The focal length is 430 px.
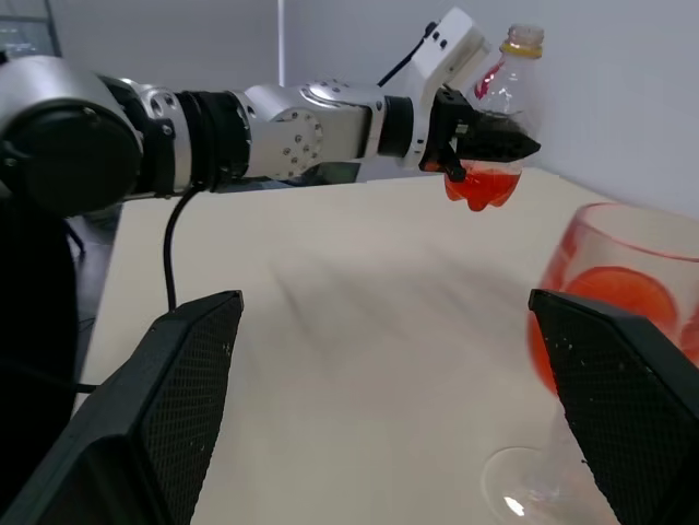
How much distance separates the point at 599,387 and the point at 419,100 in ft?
0.921

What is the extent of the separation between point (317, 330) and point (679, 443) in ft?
1.000

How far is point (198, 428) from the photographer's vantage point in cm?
7.4

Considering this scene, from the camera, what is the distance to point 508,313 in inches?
15.31

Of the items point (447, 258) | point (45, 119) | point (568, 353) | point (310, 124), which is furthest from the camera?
point (447, 258)

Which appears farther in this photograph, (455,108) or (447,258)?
(447,258)

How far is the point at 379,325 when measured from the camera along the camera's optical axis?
1.199ft

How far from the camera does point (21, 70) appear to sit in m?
0.209

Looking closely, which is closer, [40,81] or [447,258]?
[40,81]

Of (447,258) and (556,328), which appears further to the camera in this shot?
(447,258)

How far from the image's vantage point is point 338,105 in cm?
30.8

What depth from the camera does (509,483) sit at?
24.5 centimetres

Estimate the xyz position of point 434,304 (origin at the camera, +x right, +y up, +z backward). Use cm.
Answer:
(8.2, -4.0, -39.5)

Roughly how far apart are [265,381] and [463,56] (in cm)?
27.1

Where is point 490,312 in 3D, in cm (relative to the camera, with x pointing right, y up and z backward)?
(13.3, -4.7, -38.9)

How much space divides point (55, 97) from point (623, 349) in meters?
0.240

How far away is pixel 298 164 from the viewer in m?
0.308

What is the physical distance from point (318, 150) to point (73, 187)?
0.526 feet

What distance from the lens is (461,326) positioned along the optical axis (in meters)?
0.370

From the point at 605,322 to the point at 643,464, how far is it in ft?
0.076

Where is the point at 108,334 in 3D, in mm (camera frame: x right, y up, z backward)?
(-188, -58, -338)

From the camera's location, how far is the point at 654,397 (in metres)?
0.064

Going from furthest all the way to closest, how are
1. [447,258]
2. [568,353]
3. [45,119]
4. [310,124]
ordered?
[447,258] → [310,124] → [45,119] → [568,353]
